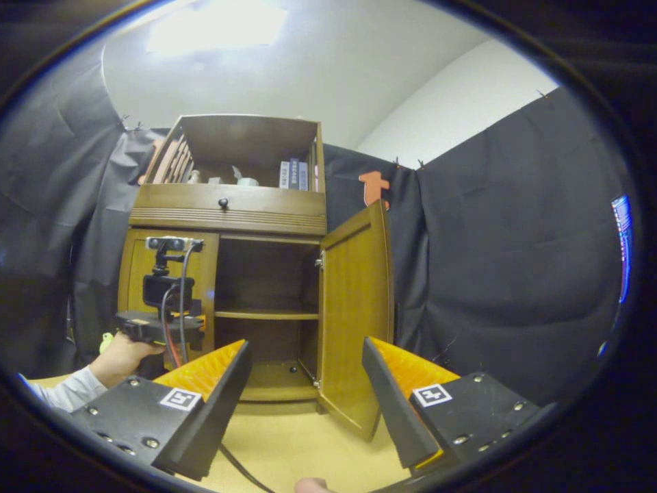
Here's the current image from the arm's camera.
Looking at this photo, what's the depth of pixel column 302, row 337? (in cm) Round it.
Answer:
Maybe 77 cm.
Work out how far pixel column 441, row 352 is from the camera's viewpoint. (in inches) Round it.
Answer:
Looks like 37 in.
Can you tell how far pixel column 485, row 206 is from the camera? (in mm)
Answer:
It's about 949 mm away.
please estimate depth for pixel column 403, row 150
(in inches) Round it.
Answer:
76 in, roughly.
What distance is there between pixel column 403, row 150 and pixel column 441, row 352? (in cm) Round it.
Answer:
Just about 198 cm.
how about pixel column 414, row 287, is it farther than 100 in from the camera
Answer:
No
